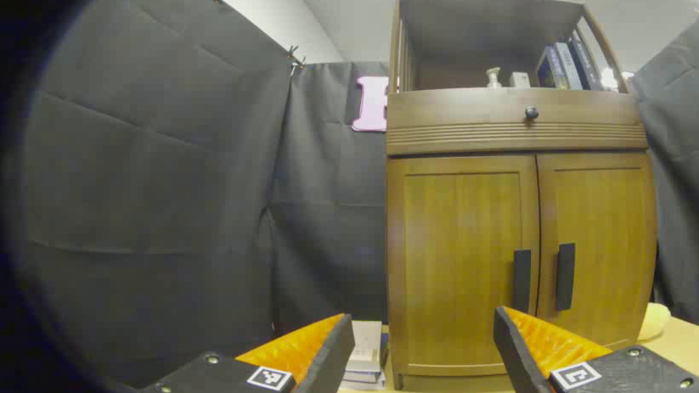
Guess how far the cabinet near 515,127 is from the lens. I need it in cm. Estimated at 40 cm.
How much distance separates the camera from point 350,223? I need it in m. Somewhere near 1.04 m.
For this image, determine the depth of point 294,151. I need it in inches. I'd estimate 45 in.
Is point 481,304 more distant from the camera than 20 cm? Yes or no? yes
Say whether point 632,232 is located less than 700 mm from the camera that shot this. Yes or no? yes
